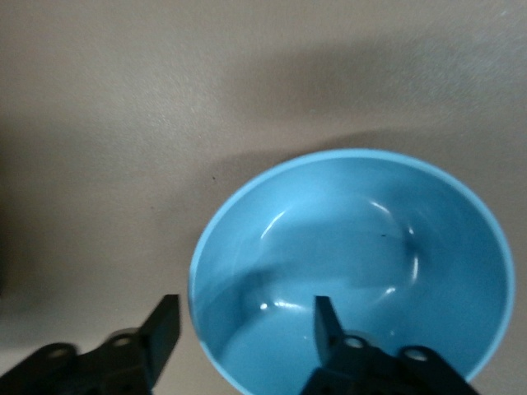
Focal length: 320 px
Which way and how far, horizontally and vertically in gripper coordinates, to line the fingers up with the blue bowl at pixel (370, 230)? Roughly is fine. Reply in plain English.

The alignment correction needed for the blue bowl at pixel (370, 230) in the tool frame is 3 inches right and 2 inches up.

